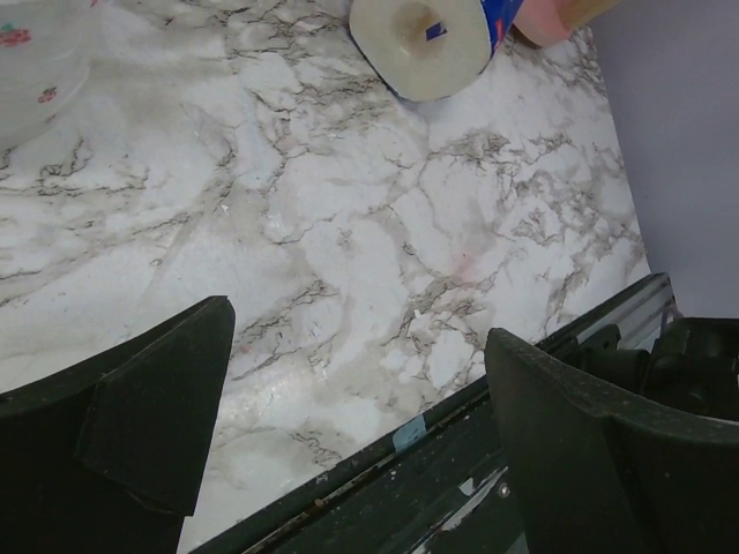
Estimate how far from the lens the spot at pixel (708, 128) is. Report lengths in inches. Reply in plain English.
From where the picture was taken, the spot at pixel (708, 128) is about 24.0 inches away.
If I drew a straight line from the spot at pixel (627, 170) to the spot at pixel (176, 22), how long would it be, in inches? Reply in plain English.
Going straight from the spot at pixel (627, 170) to the spot at pixel (176, 22) covers 26.1 inches.
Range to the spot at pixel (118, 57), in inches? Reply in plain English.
The distance between the lens and the spot at pixel (118, 57) is 9.5 inches.
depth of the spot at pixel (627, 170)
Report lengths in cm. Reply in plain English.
The spot at pixel (627, 170) is at a depth of 68.9 centimeters.
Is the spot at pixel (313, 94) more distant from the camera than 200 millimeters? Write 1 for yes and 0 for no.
1
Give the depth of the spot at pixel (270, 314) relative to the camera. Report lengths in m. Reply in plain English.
The range from the camera to the spot at pixel (270, 314) is 0.277 meters.
